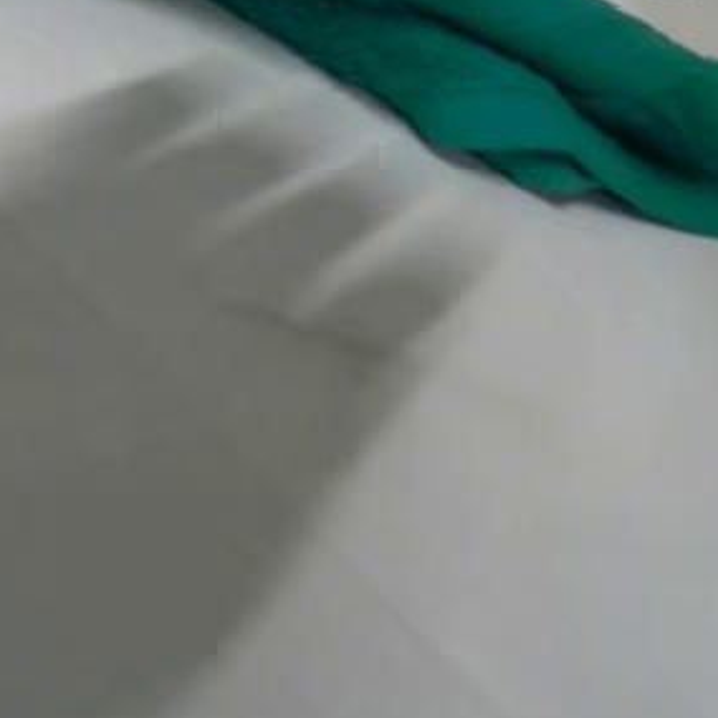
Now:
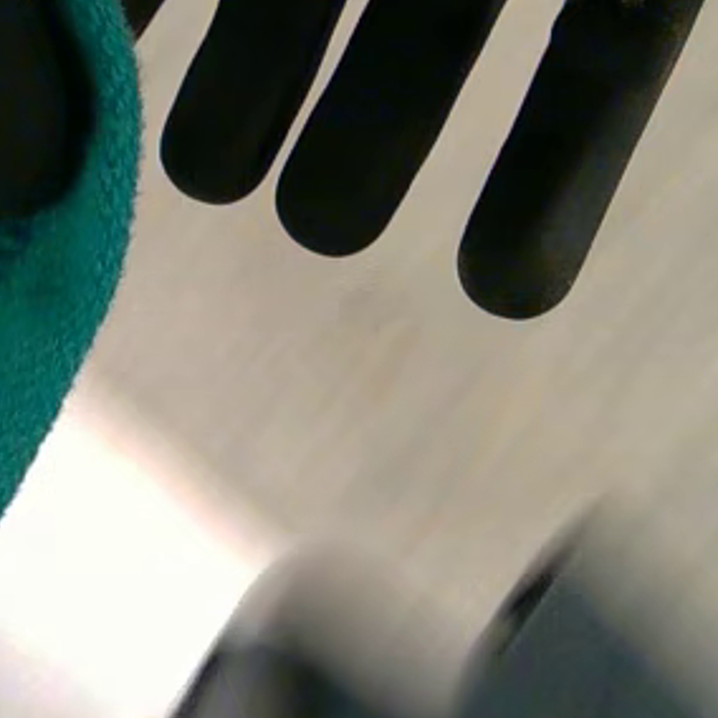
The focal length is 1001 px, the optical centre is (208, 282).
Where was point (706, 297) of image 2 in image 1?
out of view
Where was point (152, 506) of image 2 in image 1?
out of view
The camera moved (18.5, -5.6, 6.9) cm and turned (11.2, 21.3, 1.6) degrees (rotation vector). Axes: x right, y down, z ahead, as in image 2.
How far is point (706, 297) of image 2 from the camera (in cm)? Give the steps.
Match in image 1: out of view, so can't triangulate
Depth by eye ~ 49.8 cm
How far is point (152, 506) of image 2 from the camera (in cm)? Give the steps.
Match in image 1: out of view, so can't triangulate
Depth by eye ~ 50.7 cm
